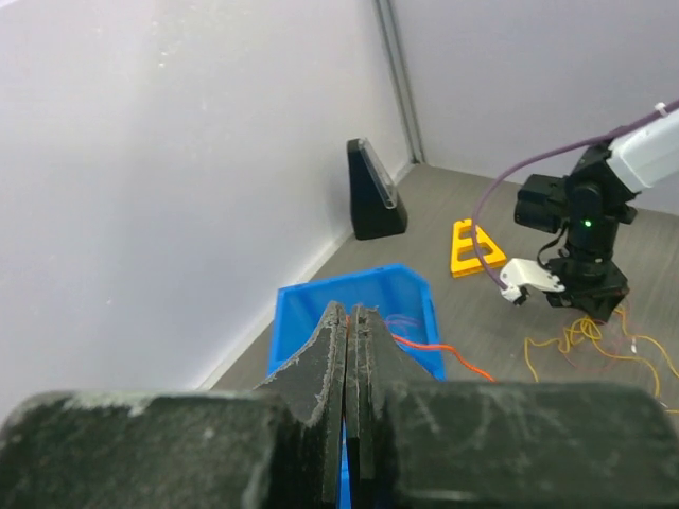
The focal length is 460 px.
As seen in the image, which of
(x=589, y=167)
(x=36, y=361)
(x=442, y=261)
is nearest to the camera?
(x=589, y=167)

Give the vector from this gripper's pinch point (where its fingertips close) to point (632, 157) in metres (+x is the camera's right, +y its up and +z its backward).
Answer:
(0.288, 0.116, -0.291)

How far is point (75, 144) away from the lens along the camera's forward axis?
585 millimetres

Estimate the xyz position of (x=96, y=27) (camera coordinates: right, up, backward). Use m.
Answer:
(-0.292, 0.273, -0.562)

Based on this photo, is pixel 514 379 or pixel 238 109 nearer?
pixel 514 379

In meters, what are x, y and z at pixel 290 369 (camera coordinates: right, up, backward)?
(-0.009, -0.022, -0.090)

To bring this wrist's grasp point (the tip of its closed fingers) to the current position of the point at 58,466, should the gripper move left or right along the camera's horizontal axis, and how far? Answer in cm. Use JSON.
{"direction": "left", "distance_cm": 2.3}

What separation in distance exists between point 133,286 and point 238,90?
339 mm

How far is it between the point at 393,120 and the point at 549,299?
0.578m

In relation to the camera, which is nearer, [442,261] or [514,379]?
[514,379]

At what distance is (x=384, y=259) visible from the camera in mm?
891

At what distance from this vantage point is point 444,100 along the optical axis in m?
0.955

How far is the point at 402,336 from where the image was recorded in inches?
29.38

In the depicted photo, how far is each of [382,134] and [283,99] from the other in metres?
0.289

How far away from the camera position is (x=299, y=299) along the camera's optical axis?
2.506 feet

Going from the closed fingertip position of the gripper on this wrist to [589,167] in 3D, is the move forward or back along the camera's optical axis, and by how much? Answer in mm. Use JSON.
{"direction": "forward", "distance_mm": 323}

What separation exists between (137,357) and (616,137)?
2.356 feet

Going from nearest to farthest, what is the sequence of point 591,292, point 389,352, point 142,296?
1. point 389,352
2. point 591,292
3. point 142,296

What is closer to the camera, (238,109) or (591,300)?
(591,300)

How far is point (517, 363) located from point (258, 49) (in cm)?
62.4

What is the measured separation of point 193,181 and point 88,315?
241mm

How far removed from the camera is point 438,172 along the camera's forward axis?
1.036 m

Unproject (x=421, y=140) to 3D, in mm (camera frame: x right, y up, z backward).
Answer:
(195, 269, -1073)

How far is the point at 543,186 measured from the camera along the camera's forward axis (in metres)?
0.558

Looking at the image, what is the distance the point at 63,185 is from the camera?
23.13 inches

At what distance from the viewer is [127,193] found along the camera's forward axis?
0.648 meters

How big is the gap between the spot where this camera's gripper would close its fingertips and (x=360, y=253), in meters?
0.774
